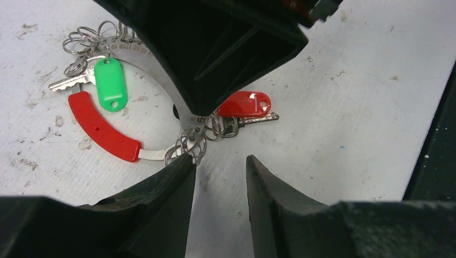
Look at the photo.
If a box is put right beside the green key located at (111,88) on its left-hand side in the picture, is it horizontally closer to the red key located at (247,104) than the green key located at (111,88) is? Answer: no
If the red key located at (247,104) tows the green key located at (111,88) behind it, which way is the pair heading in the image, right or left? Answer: right
